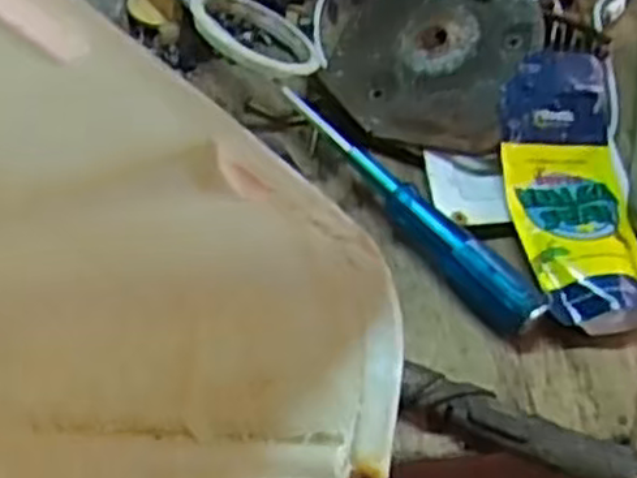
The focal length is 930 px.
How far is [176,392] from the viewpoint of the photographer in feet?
1.322

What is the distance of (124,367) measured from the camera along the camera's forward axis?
0.425 meters

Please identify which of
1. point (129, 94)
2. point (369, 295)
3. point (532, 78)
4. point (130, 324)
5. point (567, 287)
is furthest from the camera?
point (532, 78)

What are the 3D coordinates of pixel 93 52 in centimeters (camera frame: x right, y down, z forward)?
(-6.1, -5.1, 25.3)

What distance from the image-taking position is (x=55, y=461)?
431 mm

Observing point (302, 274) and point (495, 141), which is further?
point (495, 141)

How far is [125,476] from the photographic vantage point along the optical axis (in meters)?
0.397

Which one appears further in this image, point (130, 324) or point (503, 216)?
point (503, 216)

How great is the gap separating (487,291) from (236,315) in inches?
6.37

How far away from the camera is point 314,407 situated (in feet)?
1.162

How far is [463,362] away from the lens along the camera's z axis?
0.487 metres

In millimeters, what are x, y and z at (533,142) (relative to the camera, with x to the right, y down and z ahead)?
(123, -55, 546)

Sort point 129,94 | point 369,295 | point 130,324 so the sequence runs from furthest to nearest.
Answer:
point 130,324 > point 369,295 > point 129,94

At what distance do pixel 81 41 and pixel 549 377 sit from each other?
319 millimetres

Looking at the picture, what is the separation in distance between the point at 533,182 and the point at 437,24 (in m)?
0.124

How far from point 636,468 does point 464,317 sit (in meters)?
0.115

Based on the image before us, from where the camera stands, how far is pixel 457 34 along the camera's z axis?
0.581 m

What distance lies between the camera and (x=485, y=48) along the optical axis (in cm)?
57.0

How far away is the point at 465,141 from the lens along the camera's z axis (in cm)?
53.8

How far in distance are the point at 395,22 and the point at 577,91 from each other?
0.122 meters

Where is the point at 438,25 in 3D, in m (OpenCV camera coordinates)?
(0.073, -0.131, 0.588)

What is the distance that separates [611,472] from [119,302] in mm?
240
